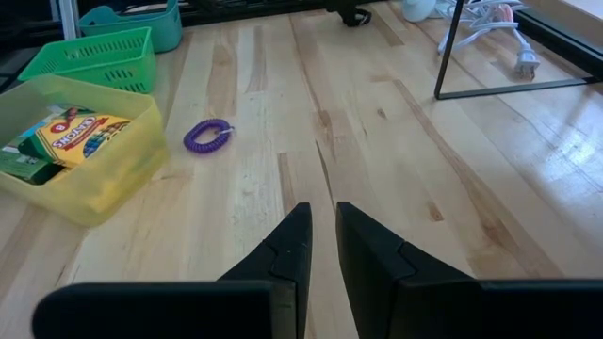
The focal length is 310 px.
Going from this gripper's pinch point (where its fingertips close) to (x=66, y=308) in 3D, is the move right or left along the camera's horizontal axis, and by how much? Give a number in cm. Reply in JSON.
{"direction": "left", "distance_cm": 3.6}

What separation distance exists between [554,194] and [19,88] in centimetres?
55.2

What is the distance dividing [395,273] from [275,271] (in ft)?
0.079

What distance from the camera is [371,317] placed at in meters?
0.073

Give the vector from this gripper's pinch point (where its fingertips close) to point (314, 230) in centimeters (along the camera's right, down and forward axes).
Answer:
(0.2, 3.3, 14.9)

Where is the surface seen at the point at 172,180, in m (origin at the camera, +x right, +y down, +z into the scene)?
(-0.128, 0.012, 0.312)

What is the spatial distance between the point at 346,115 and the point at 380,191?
0.391 feet

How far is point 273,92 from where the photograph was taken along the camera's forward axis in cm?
41.1

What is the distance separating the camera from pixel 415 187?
28.0 centimetres

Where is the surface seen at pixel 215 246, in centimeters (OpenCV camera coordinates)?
(-7.0, 6.4, 25.5)

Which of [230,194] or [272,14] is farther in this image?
[272,14]

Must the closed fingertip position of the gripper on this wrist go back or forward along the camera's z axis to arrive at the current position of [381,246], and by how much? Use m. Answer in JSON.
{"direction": "back", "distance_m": 0.036}

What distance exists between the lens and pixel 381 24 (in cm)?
53.9

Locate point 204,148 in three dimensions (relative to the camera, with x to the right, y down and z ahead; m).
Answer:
(-0.103, -0.023, 0.337)

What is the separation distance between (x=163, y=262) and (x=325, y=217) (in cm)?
13.8

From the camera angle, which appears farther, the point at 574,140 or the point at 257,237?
the point at 574,140

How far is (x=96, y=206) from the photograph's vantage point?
269mm

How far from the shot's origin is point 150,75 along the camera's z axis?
42.8 cm

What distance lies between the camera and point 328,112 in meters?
0.371

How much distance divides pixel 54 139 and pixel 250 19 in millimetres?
432

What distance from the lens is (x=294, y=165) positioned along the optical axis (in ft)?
1.028

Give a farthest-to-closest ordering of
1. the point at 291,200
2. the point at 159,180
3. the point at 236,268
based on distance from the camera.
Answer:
1. the point at 159,180
2. the point at 291,200
3. the point at 236,268

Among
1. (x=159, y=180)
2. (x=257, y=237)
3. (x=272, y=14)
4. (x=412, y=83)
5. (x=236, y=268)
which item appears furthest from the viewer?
(x=272, y=14)

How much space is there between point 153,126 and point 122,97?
55mm

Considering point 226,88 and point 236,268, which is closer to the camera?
point 236,268

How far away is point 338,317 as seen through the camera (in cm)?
20.8

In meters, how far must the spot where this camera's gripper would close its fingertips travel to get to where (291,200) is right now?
0.174
